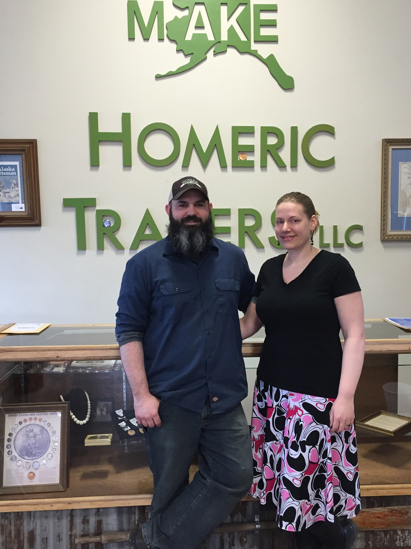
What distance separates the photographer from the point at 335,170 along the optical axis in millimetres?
2659

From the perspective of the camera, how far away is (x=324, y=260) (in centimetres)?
160

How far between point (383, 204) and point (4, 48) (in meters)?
2.36

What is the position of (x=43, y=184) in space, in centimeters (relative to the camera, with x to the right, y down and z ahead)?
(-93, -52, 257)

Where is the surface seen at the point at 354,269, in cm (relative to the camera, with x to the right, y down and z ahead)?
(93, -3, 274)

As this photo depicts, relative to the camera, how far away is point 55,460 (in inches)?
74.8

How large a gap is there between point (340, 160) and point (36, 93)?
1.81 meters

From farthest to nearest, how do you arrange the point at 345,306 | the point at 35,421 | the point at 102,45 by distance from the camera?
the point at 102,45 → the point at 35,421 → the point at 345,306

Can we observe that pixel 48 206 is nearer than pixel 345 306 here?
No

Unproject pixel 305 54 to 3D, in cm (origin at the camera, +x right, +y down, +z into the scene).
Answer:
(59, -129, 258)

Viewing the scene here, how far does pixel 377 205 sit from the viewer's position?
2.68 m

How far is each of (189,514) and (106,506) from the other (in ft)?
1.37

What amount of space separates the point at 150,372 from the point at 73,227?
1.28m

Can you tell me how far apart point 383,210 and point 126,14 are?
6.17 feet

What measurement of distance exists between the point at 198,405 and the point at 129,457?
0.61 meters

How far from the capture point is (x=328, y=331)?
1.57 m

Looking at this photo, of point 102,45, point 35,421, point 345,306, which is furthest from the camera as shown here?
point 102,45

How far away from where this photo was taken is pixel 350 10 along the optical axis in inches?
102

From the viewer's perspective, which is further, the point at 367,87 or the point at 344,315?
the point at 367,87

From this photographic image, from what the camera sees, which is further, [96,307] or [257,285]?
[96,307]

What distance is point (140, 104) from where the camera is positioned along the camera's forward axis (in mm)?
2555

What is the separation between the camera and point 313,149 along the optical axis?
264cm

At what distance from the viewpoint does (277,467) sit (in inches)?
65.1
